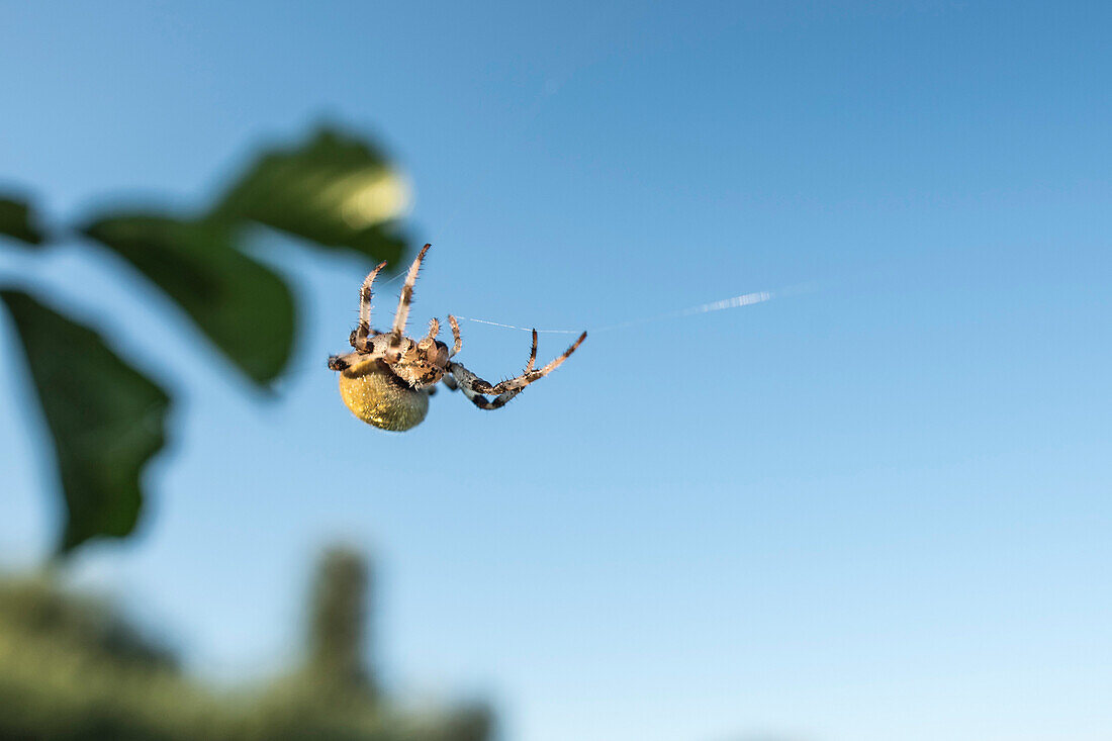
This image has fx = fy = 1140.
### What is the depth value of the spot at pixel (344, 245)? In centimetres, please. Just the number.
18.2

### Work out how far the green leaf at (211, 286) is from the camera's viewpoint. In centimetres, please. Just the number.
18.1

### What's the depth to the spot at pixel (117, 427)? In centimetres, please. Just the number.
19.1

